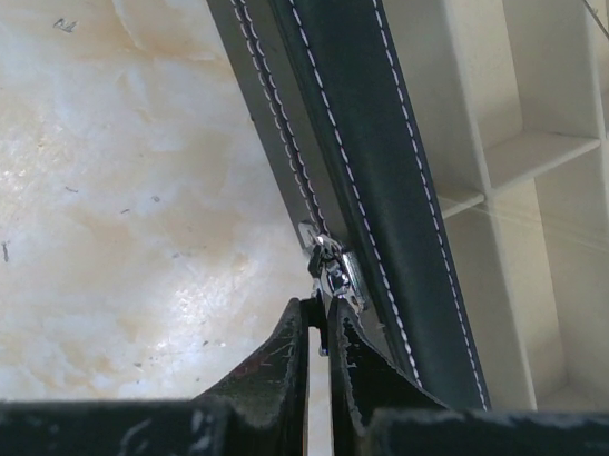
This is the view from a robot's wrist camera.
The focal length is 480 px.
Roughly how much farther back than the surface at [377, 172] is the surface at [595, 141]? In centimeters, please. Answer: 7.2 cm.
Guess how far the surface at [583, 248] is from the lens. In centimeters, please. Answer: 22.8 cm.
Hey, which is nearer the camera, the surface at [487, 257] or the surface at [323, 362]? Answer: The surface at [323, 362].
